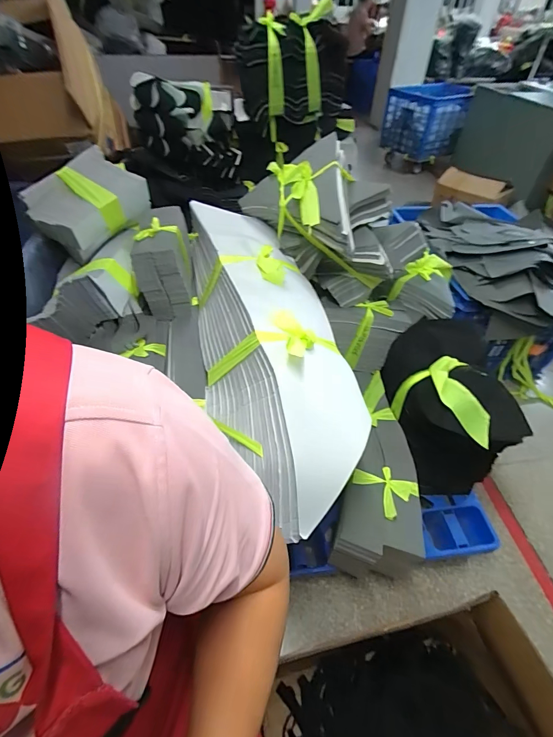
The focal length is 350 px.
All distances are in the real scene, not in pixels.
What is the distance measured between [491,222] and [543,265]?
0.406 metres

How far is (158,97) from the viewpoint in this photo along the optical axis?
1.416m

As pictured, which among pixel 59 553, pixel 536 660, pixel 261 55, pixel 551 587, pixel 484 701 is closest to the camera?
pixel 59 553

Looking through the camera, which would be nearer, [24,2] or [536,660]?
[536,660]

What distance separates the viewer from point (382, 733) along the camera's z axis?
78.0cm

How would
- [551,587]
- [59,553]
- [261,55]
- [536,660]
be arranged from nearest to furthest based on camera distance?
[59,553], [536,660], [551,587], [261,55]

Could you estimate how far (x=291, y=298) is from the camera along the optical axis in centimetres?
88.4

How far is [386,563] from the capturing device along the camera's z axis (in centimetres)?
91.3

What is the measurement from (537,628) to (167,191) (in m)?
1.752

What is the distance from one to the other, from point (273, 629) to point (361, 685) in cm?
80.9

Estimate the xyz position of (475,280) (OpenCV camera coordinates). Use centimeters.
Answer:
(75.5, -33.5, 133.3)

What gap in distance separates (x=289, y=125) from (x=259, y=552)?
1800 millimetres

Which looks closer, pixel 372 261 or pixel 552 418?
pixel 372 261

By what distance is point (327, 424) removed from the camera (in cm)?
75.5

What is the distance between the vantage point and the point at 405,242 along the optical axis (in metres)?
1.106

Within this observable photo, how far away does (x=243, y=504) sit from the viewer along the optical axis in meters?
0.283

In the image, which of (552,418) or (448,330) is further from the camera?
(552,418)

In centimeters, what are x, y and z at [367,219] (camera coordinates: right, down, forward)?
(26.2, -43.0, 101.6)

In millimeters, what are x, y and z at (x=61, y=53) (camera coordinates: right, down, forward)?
(-664, -976, 1089)

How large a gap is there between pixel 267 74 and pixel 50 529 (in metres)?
1.778

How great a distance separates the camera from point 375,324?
1.143 meters

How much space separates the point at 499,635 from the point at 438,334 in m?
0.719

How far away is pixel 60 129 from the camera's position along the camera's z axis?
1.142 m
